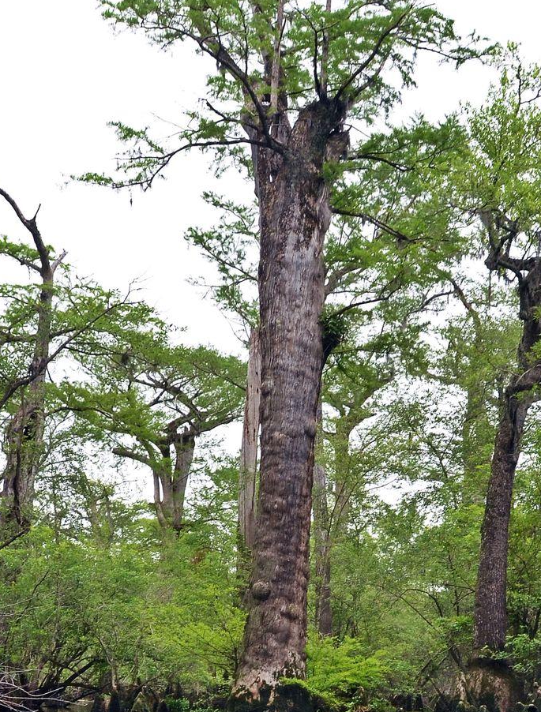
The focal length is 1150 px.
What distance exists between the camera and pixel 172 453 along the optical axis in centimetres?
3596

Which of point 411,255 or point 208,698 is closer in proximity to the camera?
point 411,255

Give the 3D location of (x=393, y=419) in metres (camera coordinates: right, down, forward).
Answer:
(3.33, 1.71, 31.09)

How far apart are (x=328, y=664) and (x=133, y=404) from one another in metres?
11.6

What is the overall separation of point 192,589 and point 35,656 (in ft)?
9.94

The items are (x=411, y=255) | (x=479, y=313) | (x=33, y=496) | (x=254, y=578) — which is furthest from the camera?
(x=479, y=313)

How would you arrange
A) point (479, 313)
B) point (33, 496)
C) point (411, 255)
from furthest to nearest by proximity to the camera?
1. point (479, 313)
2. point (33, 496)
3. point (411, 255)

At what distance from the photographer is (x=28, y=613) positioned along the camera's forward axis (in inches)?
743

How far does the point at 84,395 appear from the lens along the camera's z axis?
86.9 feet

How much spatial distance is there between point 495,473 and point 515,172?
18.6 ft

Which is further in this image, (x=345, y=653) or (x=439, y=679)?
(x=439, y=679)

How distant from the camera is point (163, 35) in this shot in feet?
60.0

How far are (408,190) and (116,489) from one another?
1332 centimetres

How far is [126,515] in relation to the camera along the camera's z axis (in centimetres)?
3169

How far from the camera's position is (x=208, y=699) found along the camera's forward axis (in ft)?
83.5

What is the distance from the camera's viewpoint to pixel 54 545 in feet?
62.8

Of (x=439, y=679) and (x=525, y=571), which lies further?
(x=439, y=679)

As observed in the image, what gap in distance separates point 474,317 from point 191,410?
948 cm

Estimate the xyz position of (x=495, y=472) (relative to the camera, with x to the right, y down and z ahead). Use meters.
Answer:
(4.25, 2.20, 21.71)

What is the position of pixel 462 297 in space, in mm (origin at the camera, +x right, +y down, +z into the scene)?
(4331, -1326, 25793)

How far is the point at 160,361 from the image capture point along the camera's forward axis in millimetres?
31088

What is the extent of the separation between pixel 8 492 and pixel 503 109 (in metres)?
12.4

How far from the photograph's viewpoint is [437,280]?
2327 cm
